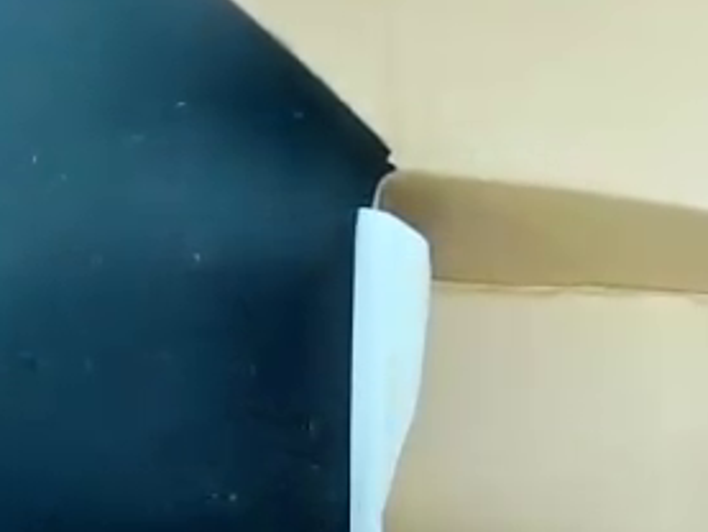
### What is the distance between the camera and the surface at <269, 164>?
13.8 cm

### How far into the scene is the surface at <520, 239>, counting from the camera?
11.4 cm

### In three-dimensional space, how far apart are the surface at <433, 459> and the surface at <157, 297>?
7.8 cm

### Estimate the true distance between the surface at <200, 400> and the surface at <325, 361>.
3.1 cm

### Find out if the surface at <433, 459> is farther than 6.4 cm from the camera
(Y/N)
Y

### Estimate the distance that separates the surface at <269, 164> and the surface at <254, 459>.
7.4 cm

